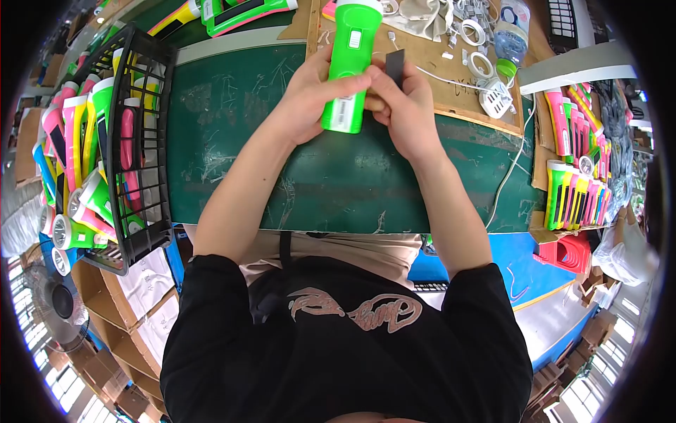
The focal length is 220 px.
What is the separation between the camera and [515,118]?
27.9 cm

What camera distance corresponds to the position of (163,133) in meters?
0.270

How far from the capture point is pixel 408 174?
0.317 m

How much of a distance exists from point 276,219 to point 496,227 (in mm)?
412

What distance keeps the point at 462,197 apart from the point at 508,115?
0.240 m

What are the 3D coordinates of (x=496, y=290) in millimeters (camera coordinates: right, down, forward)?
(233, 113, 230)

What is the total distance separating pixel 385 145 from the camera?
0.306m

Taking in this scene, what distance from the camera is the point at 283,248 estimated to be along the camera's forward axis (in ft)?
1.449

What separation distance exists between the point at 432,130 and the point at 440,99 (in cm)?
12.3

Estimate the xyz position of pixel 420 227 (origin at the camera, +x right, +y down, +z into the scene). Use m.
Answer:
(0.142, 0.027, 0.336)

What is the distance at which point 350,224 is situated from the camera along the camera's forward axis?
32.9 centimetres

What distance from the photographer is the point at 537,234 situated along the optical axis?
1.106 ft

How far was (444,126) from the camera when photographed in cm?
29.8

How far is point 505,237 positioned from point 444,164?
1350 mm

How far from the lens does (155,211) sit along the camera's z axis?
11.05 inches

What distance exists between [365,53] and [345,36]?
29mm

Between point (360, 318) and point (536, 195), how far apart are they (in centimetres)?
47.5

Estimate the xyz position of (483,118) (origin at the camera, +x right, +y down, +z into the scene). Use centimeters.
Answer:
(24.5, -15.1, 26.9)

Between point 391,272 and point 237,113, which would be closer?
point 237,113
